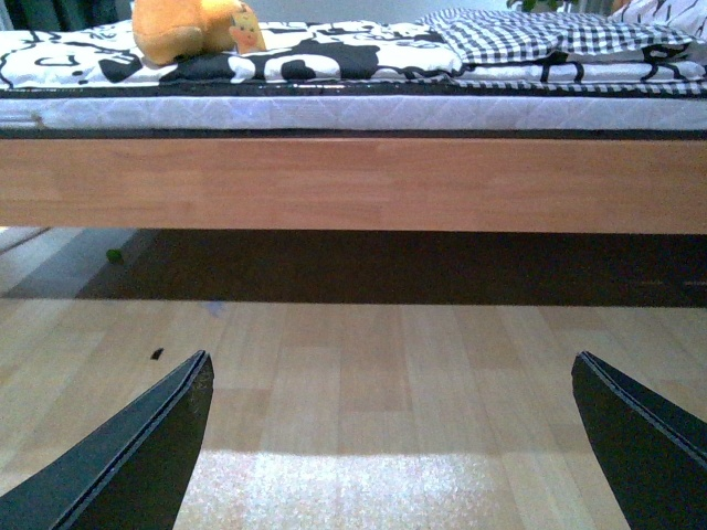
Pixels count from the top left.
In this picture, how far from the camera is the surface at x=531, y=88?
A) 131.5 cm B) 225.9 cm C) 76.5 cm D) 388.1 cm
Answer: C) 76.5 cm
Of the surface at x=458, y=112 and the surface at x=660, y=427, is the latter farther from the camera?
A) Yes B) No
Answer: B) No
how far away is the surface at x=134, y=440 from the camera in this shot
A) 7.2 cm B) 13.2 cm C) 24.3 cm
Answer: A) 7.2 cm
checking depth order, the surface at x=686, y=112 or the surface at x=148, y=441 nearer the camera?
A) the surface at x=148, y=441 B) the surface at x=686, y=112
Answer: A) the surface at x=148, y=441
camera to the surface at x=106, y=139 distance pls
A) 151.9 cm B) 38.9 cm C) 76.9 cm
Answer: C) 76.9 cm
